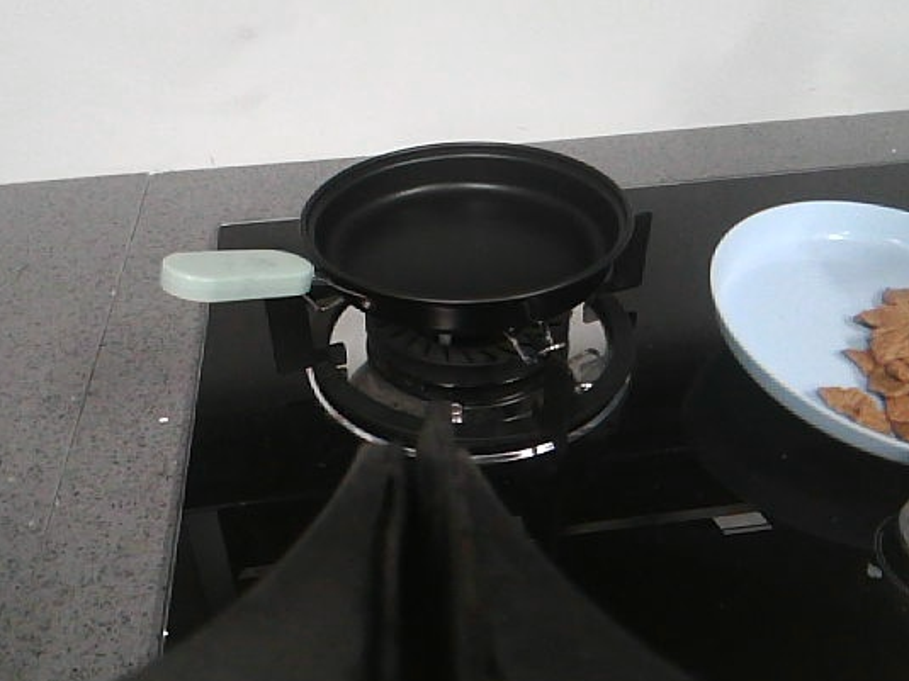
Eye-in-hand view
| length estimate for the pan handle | 0.061 meters. |
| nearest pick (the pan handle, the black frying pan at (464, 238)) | The pan handle. |
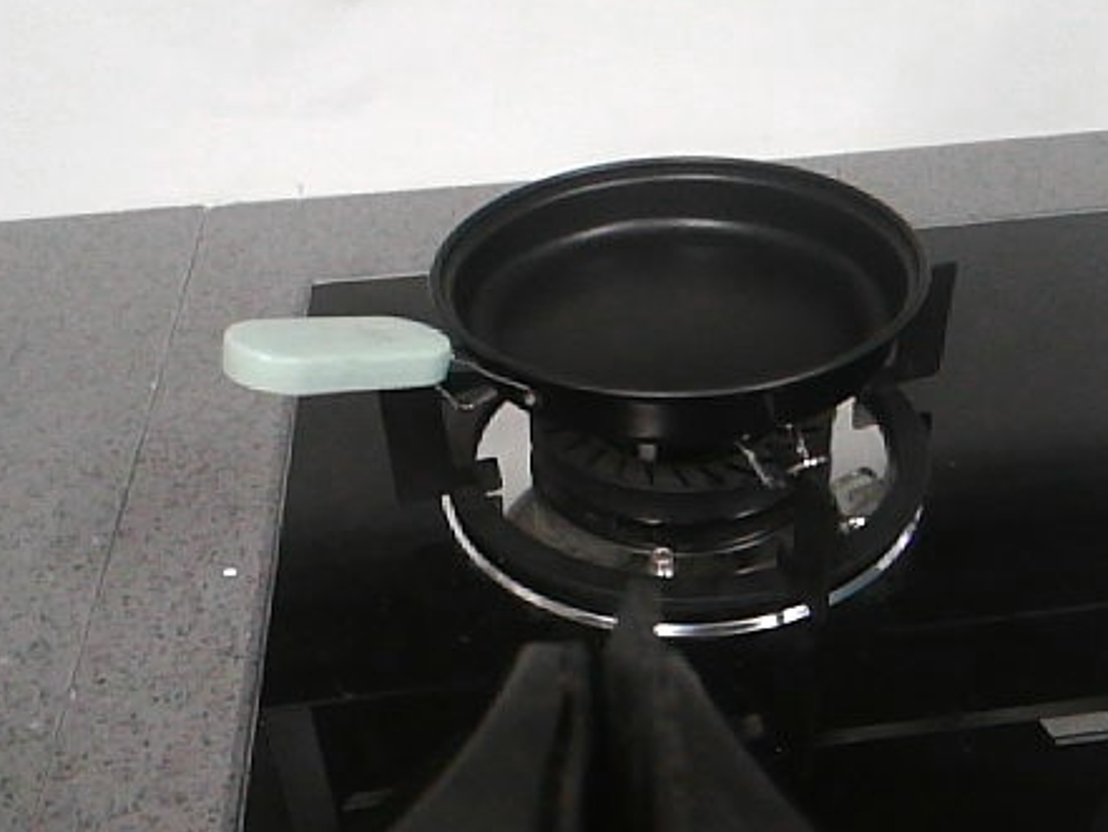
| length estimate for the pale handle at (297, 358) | 0.061 meters. |
